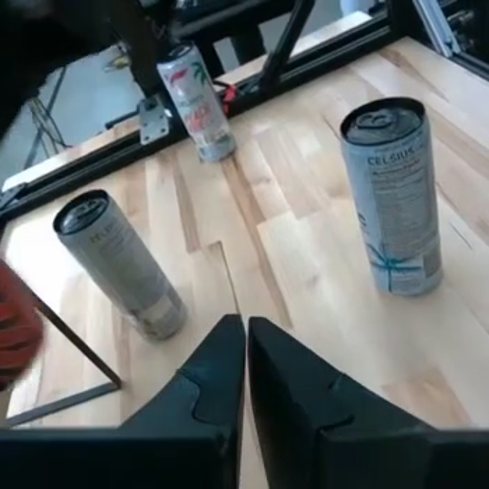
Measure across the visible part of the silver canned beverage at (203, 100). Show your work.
Real span: about 5.5 cm
Opposite edges: (179, 111), (217, 95)
Span in pixels = sqrt((217 - 179)^2 + (111 - 95)^2) = 41 px
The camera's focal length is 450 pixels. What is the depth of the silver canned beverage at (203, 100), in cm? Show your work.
Distance = focal length * real span / span in pixels = 450 * 5.5 / 41 = 60.4 cm
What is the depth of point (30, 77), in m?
0.174
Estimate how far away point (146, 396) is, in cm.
41.5
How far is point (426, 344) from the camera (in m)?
0.344
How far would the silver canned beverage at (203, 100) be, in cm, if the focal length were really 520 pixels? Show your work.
Distance = focal length * real span / span in pixels = 520 * 5.5 / 41 = 69.8 cm
